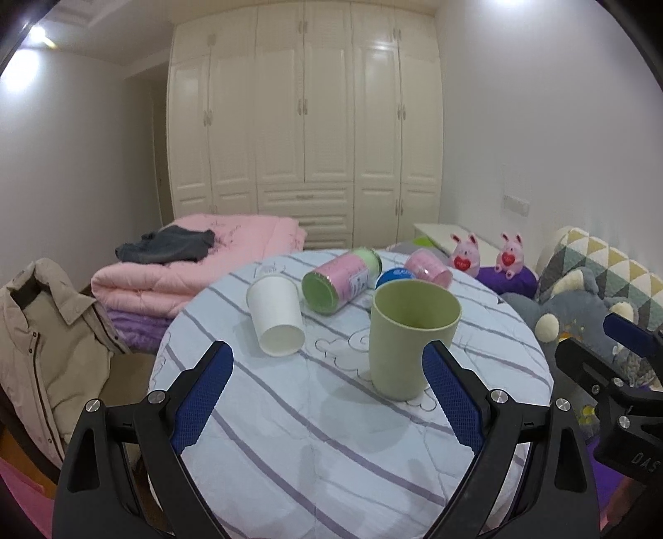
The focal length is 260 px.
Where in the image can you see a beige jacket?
(45,332)

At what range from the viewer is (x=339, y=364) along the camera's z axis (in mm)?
272

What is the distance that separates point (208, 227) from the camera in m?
1.303

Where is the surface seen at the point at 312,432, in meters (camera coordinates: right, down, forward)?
(-0.011, 0.139, 0.191)

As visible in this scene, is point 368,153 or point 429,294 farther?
point 368,153

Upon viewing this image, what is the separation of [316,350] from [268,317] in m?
0.071

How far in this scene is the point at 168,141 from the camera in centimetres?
168.7

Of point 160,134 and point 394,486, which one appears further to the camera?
point 160,134

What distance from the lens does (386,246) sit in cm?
221.1

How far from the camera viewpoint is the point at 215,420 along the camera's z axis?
7.61 inches

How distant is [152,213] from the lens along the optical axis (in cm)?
293.1

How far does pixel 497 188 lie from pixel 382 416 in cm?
161.1

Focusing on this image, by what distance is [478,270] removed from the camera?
2.414ft

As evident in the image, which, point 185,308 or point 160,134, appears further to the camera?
point 160,134

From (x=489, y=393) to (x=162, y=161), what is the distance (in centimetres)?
397.5

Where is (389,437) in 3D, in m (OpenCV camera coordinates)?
(0.055, 0.142, 0.183)

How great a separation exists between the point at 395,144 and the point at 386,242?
2.829ft

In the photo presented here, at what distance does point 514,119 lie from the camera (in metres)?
0.956
